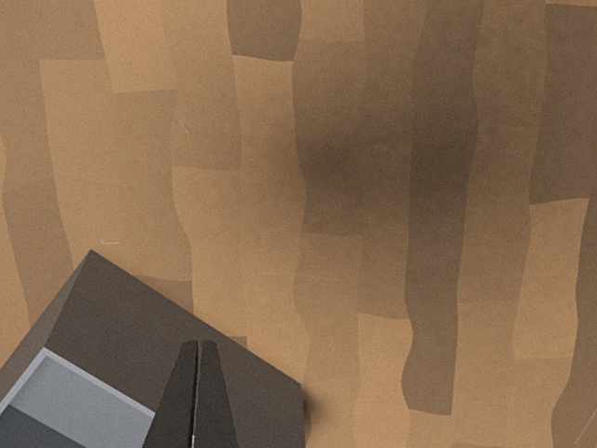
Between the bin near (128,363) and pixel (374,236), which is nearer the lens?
The bin near (128,363)
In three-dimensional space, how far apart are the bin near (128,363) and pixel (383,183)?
About 6.0 inches
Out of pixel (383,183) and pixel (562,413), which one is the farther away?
Pixel (562,413)
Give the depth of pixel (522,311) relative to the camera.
About 15.9 inches
